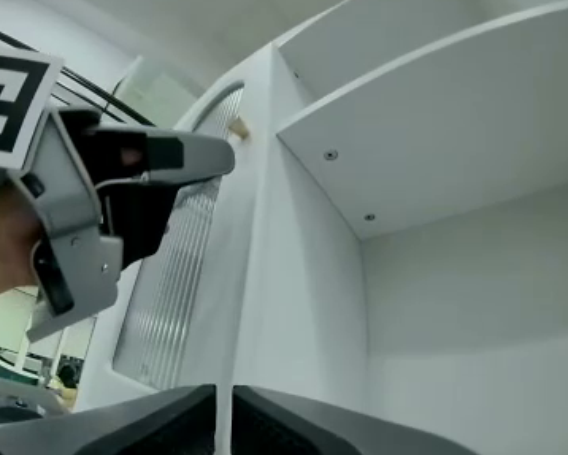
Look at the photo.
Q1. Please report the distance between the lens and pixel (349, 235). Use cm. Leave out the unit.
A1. 36.1

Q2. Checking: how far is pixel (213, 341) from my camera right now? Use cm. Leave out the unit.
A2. 13.8

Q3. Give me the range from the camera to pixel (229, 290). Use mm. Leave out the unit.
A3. 154

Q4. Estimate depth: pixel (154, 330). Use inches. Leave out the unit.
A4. 7.8

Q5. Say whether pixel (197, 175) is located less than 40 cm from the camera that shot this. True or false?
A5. true

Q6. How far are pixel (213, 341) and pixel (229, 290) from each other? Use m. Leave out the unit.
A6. 0.036

